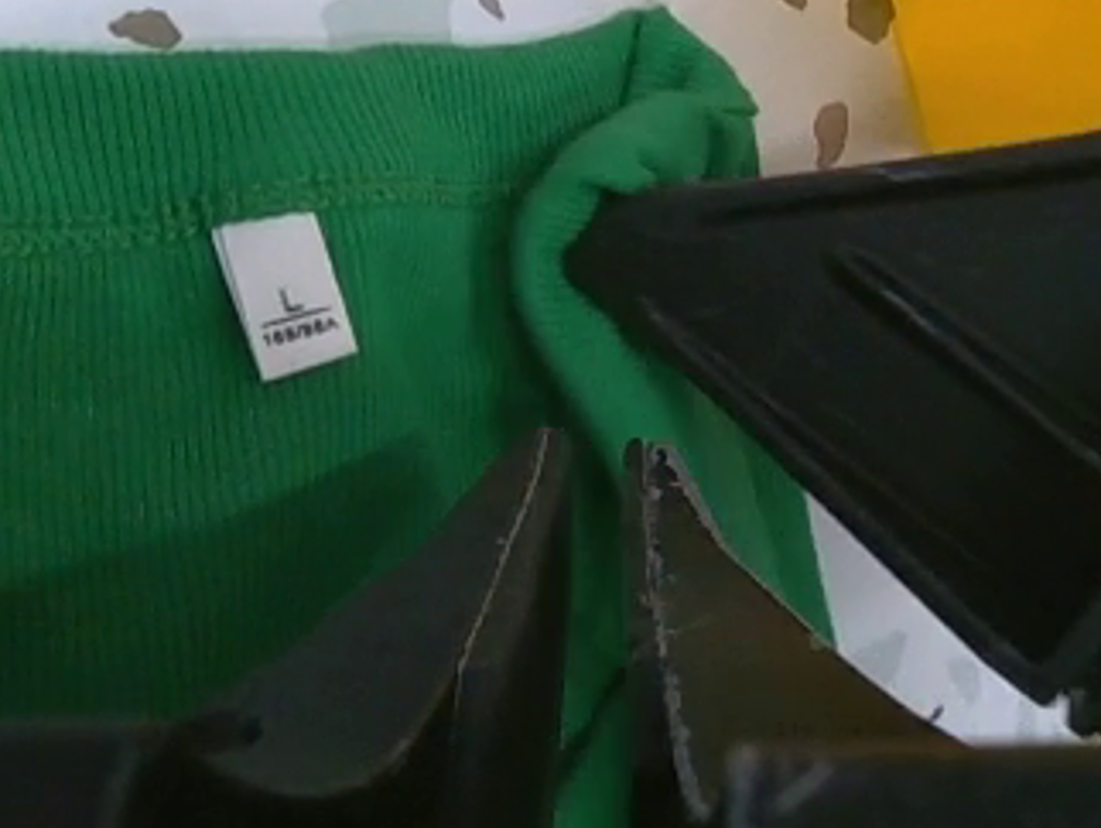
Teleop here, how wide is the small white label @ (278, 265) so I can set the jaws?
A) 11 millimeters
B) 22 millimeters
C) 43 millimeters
A)
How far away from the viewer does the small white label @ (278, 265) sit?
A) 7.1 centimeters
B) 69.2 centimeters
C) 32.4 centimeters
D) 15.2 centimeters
D)
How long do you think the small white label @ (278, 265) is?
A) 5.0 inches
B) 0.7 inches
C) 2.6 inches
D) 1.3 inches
B)
